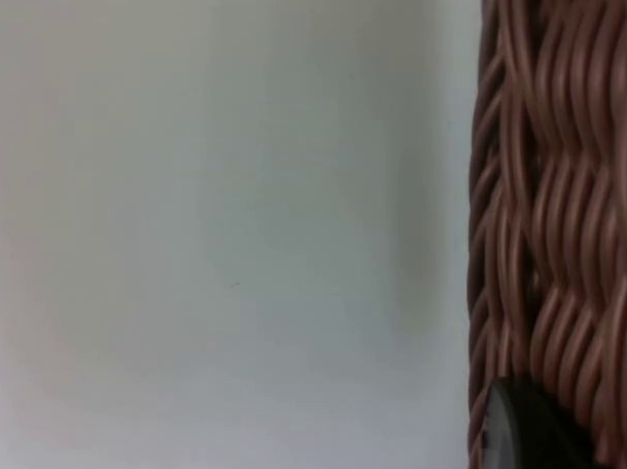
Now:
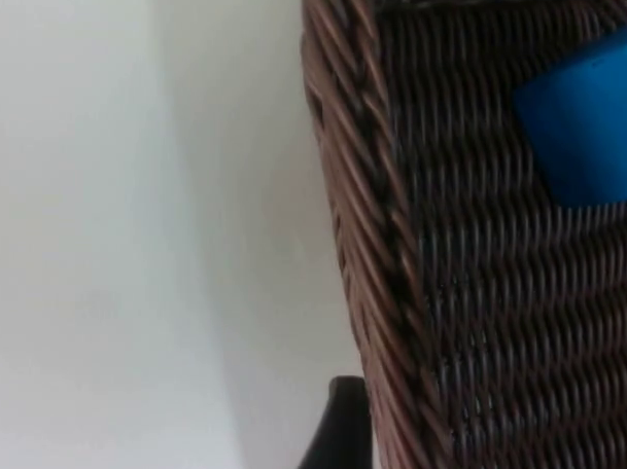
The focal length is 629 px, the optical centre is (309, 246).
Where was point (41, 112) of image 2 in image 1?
out of view
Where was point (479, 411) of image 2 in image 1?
on the gripper
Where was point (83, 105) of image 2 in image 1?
out of view
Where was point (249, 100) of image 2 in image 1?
out of view
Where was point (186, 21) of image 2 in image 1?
out of view
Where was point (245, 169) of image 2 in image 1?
out of view
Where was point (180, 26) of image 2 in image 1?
out of view
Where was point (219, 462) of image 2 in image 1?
out of view
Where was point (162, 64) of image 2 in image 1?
out of view
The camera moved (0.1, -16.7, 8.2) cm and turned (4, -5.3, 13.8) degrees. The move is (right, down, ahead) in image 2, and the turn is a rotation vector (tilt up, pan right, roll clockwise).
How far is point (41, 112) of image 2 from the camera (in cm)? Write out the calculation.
Same point in image 1: out of view, so can't triangulate
Depth ~ 19.7 cm
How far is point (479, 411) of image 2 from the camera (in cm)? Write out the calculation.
Same point in image 1: it moves with the camera, so can't triangulate
Depth ~ 10.0 cm
